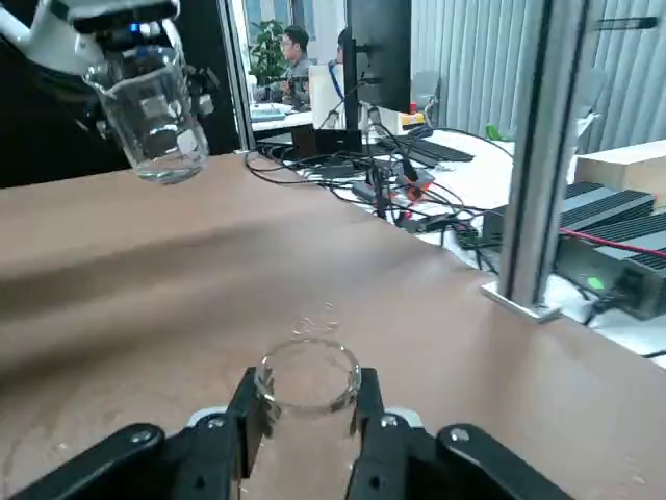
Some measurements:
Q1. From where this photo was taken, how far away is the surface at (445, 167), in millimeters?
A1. about 995 mm

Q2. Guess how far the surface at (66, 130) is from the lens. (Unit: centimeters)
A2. about 115.4 cm

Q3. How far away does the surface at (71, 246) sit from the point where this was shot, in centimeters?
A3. about 70.7 cm

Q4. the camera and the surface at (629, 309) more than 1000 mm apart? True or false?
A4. false

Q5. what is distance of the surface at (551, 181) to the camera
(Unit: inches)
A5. about 15.2 in

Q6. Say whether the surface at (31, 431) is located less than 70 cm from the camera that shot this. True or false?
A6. true

